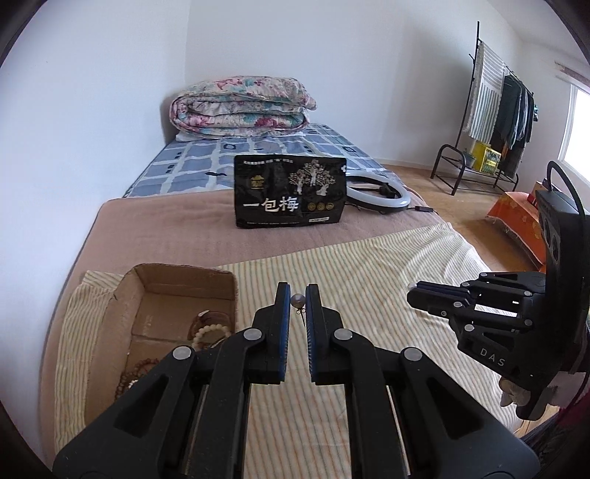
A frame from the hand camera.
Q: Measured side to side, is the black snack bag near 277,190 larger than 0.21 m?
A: nope
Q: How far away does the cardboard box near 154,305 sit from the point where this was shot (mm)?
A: 282 mm
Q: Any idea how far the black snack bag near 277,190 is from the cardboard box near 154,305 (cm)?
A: 31.0 cm
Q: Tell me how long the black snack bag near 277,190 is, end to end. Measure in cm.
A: 23.1 cm
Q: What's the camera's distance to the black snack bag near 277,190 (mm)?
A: 447 mm
